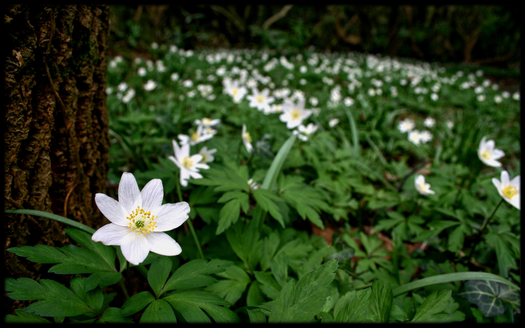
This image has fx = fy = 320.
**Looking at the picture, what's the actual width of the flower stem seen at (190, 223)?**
0.2cm

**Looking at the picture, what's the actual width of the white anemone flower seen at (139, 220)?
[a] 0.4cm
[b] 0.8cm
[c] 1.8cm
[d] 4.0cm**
[d] 4.0cm

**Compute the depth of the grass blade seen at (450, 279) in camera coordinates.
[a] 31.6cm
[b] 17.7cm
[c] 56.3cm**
[b] 17.7cm

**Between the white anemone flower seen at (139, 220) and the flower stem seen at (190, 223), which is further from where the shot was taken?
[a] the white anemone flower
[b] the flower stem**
[b] the flower stem

